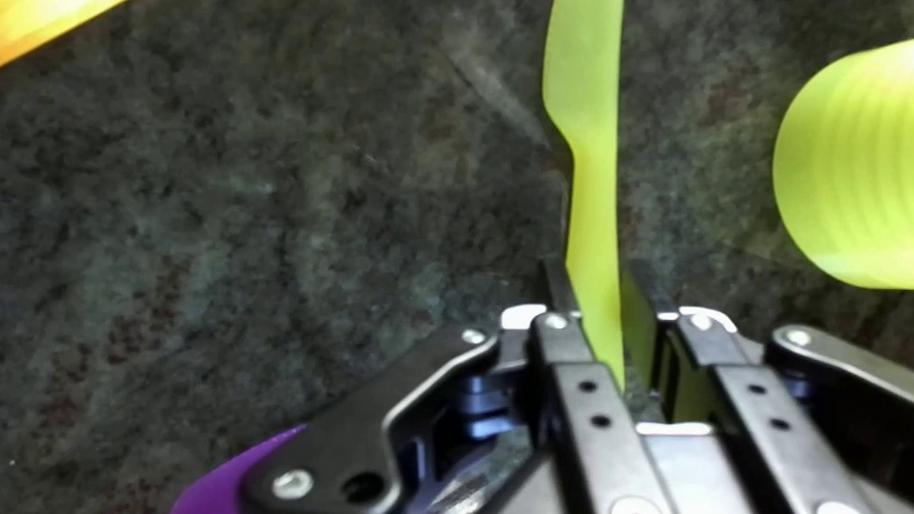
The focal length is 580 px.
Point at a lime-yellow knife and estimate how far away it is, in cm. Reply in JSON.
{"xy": [586, 18], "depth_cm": 17.1}
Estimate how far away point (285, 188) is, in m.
0.165
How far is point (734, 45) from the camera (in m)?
0.179
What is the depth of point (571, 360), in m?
0.107
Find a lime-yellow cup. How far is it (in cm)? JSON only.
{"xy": [880, 154], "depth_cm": 14.6}
